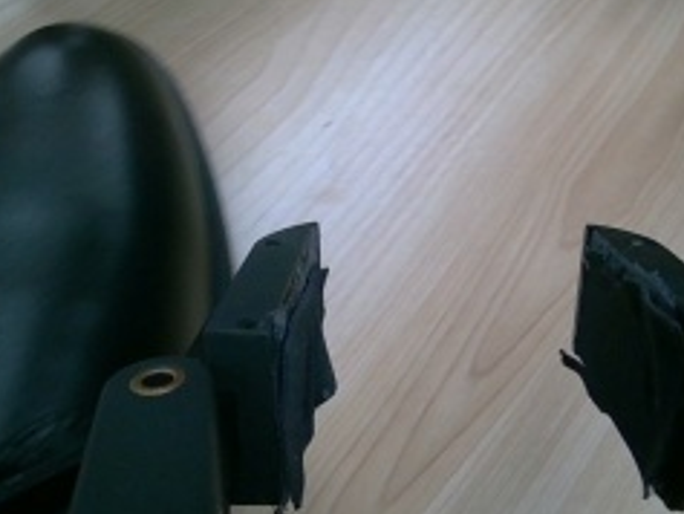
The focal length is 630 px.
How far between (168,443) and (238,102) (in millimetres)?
185

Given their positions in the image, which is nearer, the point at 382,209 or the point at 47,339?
the point at 47,339

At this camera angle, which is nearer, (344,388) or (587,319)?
(587,319)

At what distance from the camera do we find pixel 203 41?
0.238 m

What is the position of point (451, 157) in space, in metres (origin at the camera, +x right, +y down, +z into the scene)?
(0.041, -0.037, 0.231)

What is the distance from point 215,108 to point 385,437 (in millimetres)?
129

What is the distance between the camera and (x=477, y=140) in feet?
0.767

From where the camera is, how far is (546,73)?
0.245 meters

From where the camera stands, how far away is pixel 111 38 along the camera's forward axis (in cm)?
22.5

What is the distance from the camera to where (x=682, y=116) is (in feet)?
0.802

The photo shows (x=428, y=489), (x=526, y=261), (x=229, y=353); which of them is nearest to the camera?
(x=229, y=353)

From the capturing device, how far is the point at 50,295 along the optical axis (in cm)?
17.5

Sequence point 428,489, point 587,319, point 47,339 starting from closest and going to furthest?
point 587,319 < point 47,339 < point 428,489

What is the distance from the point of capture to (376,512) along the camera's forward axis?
19.1 centimetres

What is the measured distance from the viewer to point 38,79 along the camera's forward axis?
0.209 m

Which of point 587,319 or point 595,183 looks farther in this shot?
point 595,183

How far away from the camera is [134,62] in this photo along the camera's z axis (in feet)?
0.729

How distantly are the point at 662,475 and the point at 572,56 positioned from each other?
0.211 metres

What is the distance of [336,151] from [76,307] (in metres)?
0.102

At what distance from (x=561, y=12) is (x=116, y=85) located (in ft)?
0.578

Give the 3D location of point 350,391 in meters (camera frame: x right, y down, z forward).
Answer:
(0.003, 0.043, 0.202)

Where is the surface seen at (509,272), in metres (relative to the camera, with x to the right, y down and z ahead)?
(0.060, 0.006, 0.218)

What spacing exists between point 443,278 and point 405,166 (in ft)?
0.145
